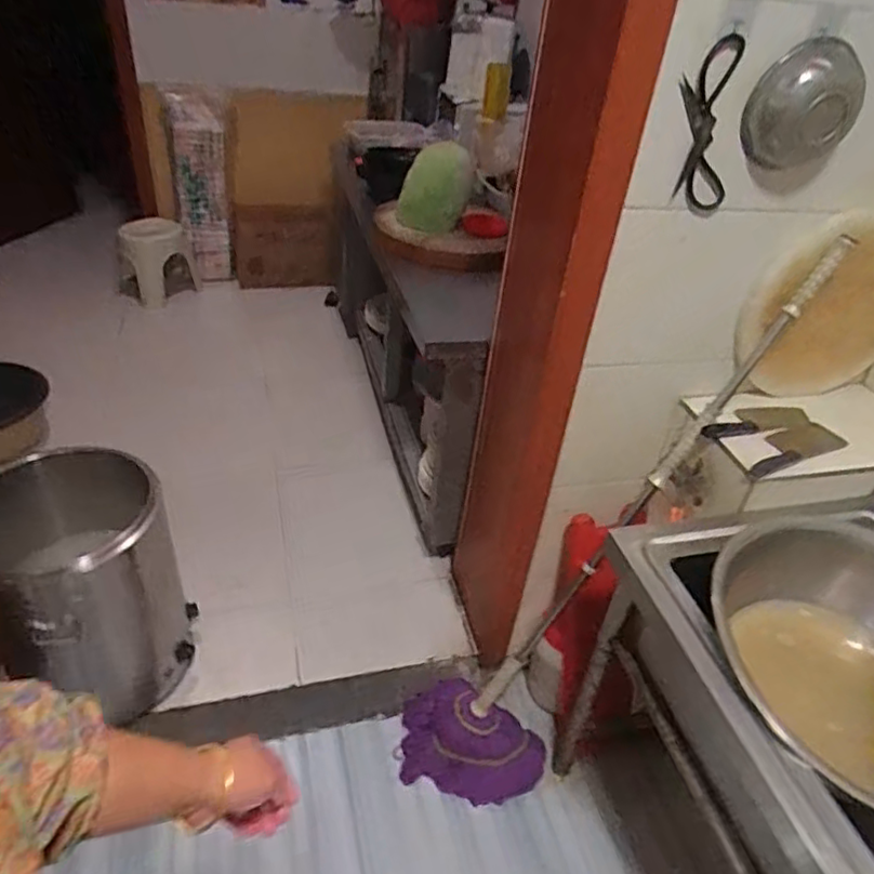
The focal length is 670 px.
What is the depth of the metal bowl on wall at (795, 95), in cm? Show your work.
Opposite edges: (747, 160), (855, 52)
True span across the line of sight ≈ 24.3 cm
Span in pixels = √((855 - 747)² + (160 - 52)²) = 153 px
Distance = focal length × true span / span in pixels = 670 × 24.3 / 153 = 106.4 cm
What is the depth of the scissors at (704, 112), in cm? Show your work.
Opposite edges: (724, 34), (698, 214)
True span across the line of sight ≈ 29.2 cm
Span in pixels = √((724 - 698)² + (214 - 34)²) = 182 px
Distance = focal length × true span / span in pixels = 670 × 29.2 / 182 = 107.5 cm
